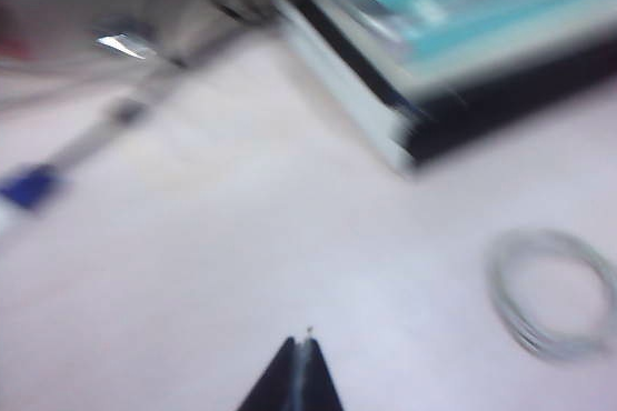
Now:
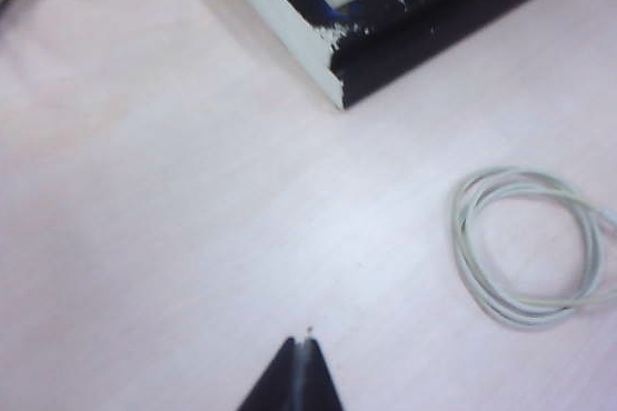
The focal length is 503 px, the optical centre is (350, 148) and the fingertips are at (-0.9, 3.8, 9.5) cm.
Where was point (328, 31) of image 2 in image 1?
[395, 108]
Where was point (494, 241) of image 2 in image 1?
[530, 286]
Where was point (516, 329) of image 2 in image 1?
[544, 358]
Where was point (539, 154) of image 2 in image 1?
[570, 225]
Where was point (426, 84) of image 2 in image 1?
[475, 164]
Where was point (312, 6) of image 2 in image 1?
[384, 90]
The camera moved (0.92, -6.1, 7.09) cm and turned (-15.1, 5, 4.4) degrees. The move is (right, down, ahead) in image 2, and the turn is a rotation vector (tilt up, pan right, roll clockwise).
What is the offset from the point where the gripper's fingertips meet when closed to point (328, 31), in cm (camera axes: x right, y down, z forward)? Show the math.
Same point in image 1: (395, 108)
Lens distortion: small
With the camera's turn undone = (395, 108) rotated by (15.1, -5, -4.4) degrees = (343, -33)
Parallax in y = -33 − 31 = -64 px
Pixels from centre = -33 − 148 = -181 px
Depth = (focal length × move down − pixels from centre × move ahead) ÷ parallax = (503 × (-6.1) − (-181) × 7.09) ÷ (-64) = (-3068.3 − (-1283.29)) ÷ (-64) = -1785.01 ÷ (-64) = 27.9 cm
Right of the camera = (x − centre x) × depth ÷ focal length = (328 − 350) × 27.9 ÷ 503 = -1.2 cm
Down from the camera = (y − centre y) × depth ÷ focal length = (31 − 148) × 27.9 ÷ 503 = -6.5 cm
From the fingertips = (right, down, depth) − fingertips = (-1.2, -6.5, 27.9) − (-0.9, 3.8, 9.5) = (-0.3, -10.3, 18.4) cm
Would closing now pinch that exact spot? no
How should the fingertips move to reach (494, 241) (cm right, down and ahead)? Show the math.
Same point in image 1: (530, 286)
Lens distortion: small
With the camera's turn undone = (530, 286) rotated by (15.1, -5, -4.4) degrees = (481, 137)
Parallax in y = 137 − 241 = -104 px
Pixels from centre = 137 − 148 = -11 px
Depth = (focal length × move down − pixels from centre × move ahead) ÷ parallax = (503 × (-6.1) − (-11) × 7.09) ÷ (-104) = (-3068.3 − (-77.99)) ÷ (-104) = -2990.31 ÷ (-104) = 28.8 cm
Right of the camera = (x − centre x) × depth ÷ focal length = (494 − 350) × 28.8 ÷ 503 = 8.2 cm
Down from the camera = (y − centre y) × depth ÷ focal length = (241 − 148) × 28.8 ÷ 503 = 5.3 cm
From the fingertips = (right, down, depth) − fingertips = (8.2, 5.3, 28.8) − (-0.9, 3.8, 9.5) = (9.1, 1.5, 19.3) cm
Would closing now pinch that exact spot? no
